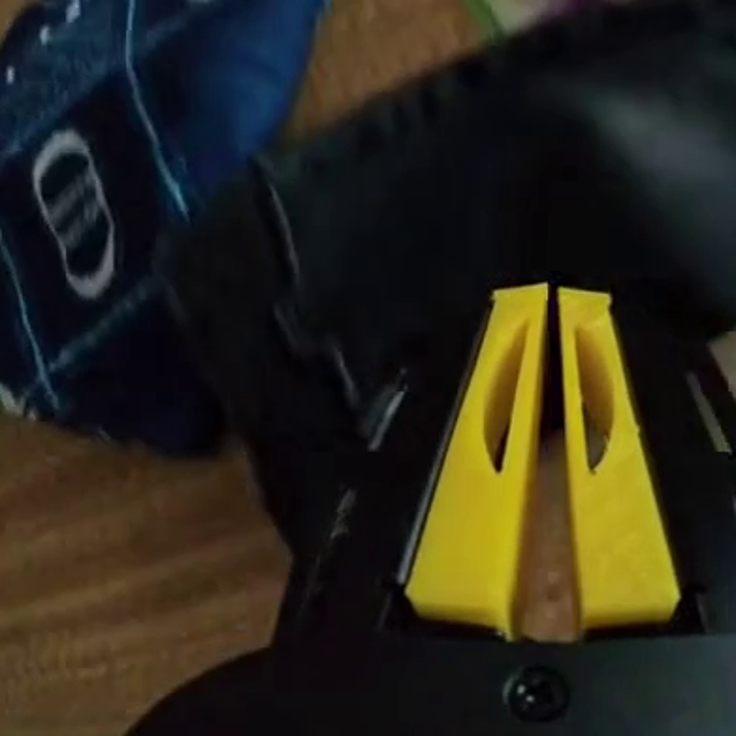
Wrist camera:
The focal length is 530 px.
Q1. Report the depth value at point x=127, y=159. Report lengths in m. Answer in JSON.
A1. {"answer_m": 0.240}

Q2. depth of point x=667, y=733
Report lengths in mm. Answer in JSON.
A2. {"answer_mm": 42}

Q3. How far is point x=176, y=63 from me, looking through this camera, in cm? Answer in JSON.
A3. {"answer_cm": 23.5}

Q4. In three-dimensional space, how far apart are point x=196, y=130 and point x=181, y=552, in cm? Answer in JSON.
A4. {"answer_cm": 19.2}

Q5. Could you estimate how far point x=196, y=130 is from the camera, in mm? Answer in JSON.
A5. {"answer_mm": 230}

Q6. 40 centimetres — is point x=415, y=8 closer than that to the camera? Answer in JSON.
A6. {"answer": true}

